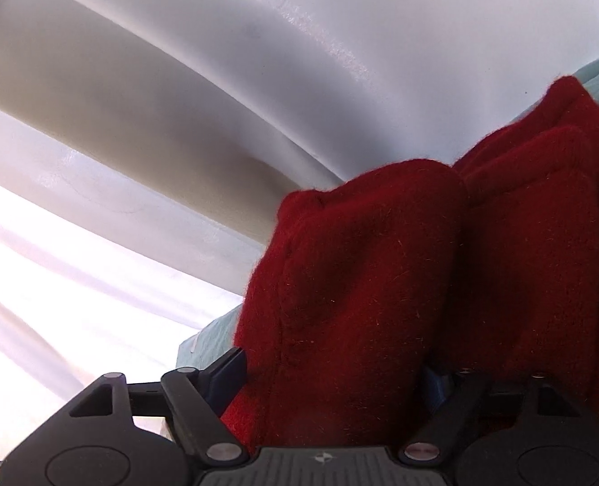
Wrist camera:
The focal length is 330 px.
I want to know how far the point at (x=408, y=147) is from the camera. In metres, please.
I'd estimate 0.288 metres.
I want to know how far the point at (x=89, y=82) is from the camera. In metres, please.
I'd estimate 0.256 metres.
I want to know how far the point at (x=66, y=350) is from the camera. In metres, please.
I'd estimate 0.639 metres.
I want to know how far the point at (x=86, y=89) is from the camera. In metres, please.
I'd estimate 0.261 metres.
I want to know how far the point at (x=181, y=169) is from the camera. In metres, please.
I'd estimate 0.333 metres.
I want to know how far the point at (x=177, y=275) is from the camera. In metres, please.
I'd estimate 0.543 metres.
